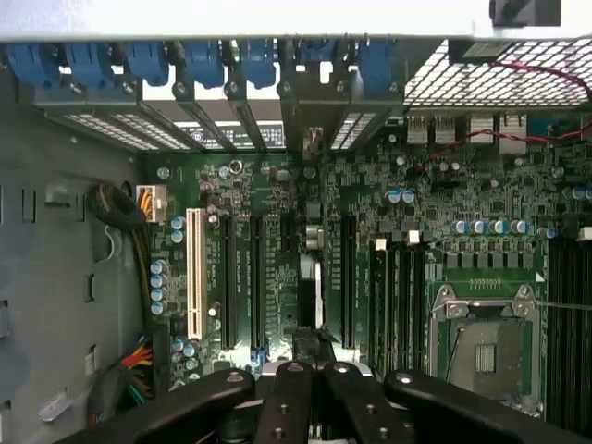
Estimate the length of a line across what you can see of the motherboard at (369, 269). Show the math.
Actual size ≈ 28.4 cm
Opposite edges: (154, 261), (567, 278)
Size in pixels = √((567 − 154)² + (278 − 261)²) = 413 px
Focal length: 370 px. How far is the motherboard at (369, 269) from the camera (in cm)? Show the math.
Depth = focal length × actual size ÷ size in pixels = 370 × 28.4 ÷ 413 = 25.4 cm
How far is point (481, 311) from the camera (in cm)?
24.9
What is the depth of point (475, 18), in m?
0.099
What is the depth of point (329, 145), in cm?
22.1
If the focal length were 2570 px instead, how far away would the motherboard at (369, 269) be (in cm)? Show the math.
Depth = focal length × actual size ÷ size in pixels = 2570 × 28.4 ÷ 413 = 176.7 cm
